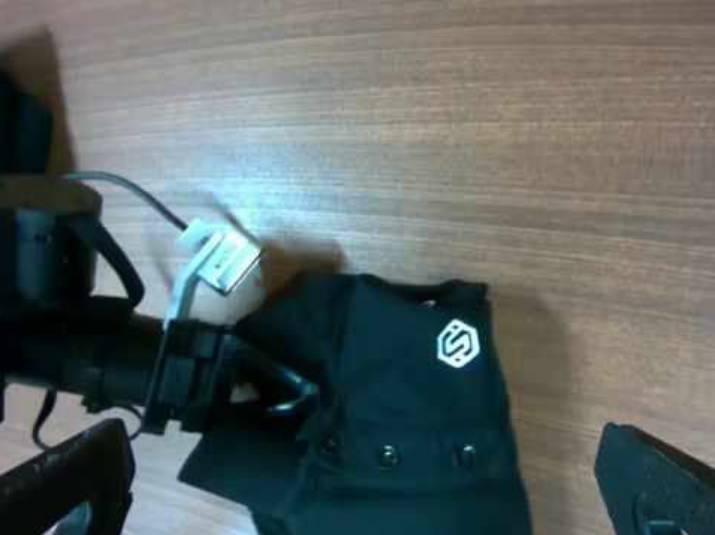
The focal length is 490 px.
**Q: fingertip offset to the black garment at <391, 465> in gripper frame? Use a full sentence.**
The end effector reaches the black garment at <391, 465> with its fingertips after moving 0.008 metres right, 0.130 metres down and 0.118 metres forward.

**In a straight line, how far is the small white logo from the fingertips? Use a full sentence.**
The gap from the gripper tips to the small white logo is around 0.174 metres.

